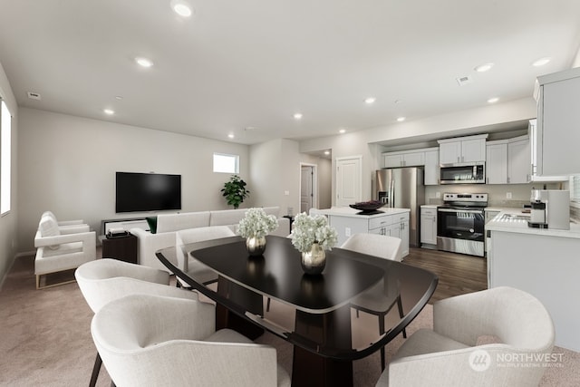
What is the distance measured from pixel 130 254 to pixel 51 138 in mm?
3378

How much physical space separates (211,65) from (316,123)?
296 cm

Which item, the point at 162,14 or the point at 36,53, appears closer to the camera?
the point at 162,14

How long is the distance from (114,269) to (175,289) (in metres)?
0.48

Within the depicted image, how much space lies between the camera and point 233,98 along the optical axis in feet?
13.1

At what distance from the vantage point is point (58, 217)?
482cm

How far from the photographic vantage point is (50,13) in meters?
2.07

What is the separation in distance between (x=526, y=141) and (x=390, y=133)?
89.6 inches

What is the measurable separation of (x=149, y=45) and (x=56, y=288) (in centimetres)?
305

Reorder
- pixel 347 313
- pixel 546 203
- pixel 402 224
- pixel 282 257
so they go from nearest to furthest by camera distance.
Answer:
pixel 347 313
pixel 282 257
pixel 546 203
pixel 402 224

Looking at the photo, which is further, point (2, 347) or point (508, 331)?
point (2, 347)

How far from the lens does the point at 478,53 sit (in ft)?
8.75

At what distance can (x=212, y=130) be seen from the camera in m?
6.16

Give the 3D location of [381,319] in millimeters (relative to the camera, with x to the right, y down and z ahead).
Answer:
(365, 500, 971)

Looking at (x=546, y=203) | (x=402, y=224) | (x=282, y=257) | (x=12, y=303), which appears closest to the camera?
(x=282, y=257)

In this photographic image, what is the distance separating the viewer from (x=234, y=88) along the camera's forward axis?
3.59 metres

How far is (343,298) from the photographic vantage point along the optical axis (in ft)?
3.60

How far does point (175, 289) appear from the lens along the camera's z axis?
150 cm

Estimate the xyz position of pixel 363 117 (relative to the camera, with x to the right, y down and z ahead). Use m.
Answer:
(1.51, -1.55, 4.99)

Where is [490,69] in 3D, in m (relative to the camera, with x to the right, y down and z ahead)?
(2.46, -1.52, 3.00)

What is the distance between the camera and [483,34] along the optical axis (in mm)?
2332

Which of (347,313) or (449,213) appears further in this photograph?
(449,213)

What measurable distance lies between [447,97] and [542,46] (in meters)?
1.37
